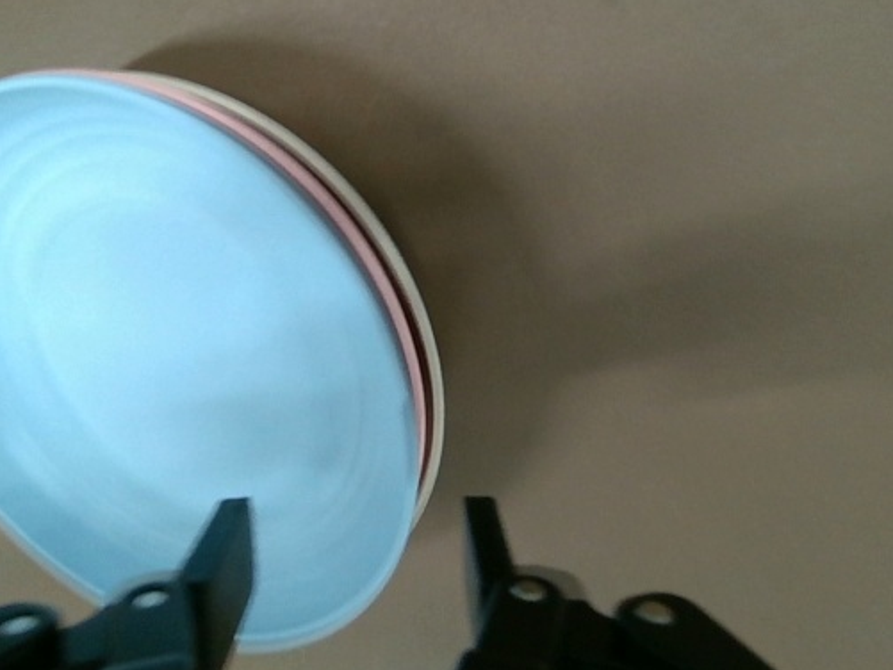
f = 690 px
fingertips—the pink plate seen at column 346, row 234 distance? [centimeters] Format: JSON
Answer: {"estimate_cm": 7.7}
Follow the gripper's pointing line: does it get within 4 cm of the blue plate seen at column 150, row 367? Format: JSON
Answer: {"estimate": false}
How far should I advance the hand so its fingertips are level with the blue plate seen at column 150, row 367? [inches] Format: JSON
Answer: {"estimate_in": 3.5}
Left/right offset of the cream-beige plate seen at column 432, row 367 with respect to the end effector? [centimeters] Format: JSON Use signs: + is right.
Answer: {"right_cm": 2.0}
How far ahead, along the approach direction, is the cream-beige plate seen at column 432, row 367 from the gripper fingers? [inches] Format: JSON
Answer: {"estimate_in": 1.8}
